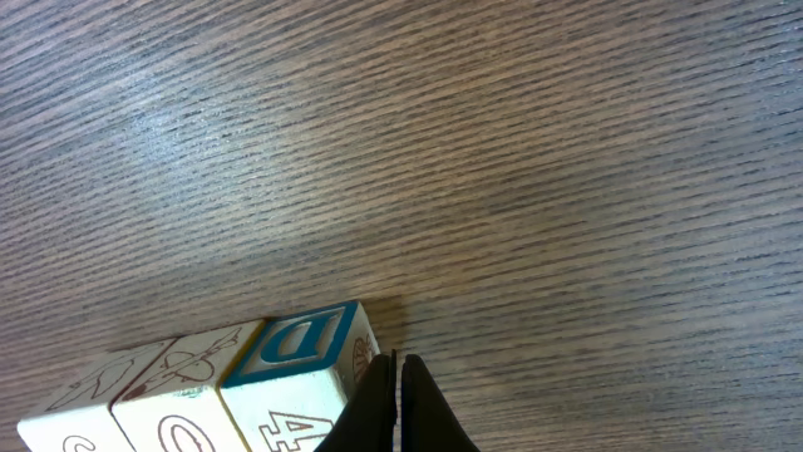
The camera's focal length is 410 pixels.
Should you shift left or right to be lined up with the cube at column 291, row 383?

left

